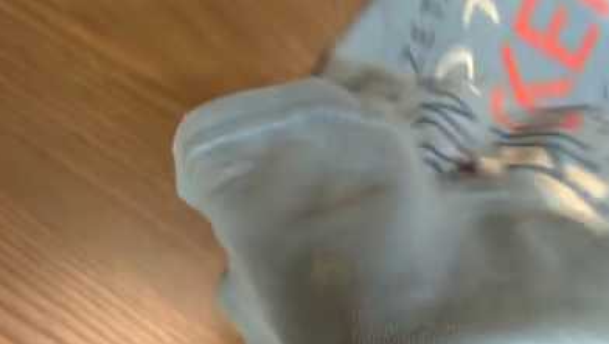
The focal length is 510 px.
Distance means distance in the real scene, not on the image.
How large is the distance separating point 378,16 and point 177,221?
183mm

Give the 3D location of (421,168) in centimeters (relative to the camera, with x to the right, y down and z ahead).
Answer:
(7.4, -0.2, 31.3)

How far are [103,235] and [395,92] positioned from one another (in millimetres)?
207

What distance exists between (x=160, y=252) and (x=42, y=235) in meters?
0.072

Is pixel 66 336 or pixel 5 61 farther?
pixel 66 336

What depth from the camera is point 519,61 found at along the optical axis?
0.322m

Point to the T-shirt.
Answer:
[487,235]

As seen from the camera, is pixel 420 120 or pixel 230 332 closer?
pixel 420 120

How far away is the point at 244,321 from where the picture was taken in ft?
1.120

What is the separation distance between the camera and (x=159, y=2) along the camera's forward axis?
0.318m

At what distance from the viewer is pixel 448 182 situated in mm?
319

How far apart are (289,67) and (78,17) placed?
0.126 metres

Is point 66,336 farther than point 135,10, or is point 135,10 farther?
point 66,336

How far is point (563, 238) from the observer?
1.087ft

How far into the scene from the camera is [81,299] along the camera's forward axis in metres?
0.341

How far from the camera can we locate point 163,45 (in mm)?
322

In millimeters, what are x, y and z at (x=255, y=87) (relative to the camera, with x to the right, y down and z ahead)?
(-29, -52, 323)

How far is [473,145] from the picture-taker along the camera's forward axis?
1.062 ft
